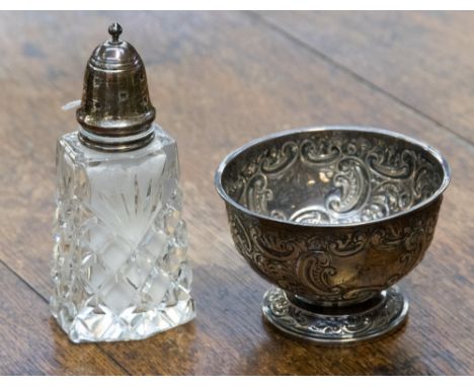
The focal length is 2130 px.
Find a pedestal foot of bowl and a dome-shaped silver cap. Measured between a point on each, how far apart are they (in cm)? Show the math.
Pedestal foot of bowl: at (335, 317), depth ≈ 104.9 cm
Dome-shaped silver cap: at (115, 97), depth ≈ 101.2 cm
Difference in the image plane ≈ 15.0 cm
Depth difference = 104.9 − 101.2 = 3.7 cm
Distance = √(difference in the image plane² + depth difference²) = √(15.0² + 3.7²) = 15.4 cm
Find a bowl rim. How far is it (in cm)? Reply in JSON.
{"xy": [337, 129], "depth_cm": 110.6}
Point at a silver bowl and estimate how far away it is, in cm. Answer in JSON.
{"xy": [332, 224], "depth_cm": 100.2}
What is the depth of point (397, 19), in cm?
141.0
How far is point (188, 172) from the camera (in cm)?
120.4
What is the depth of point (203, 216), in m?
1.159
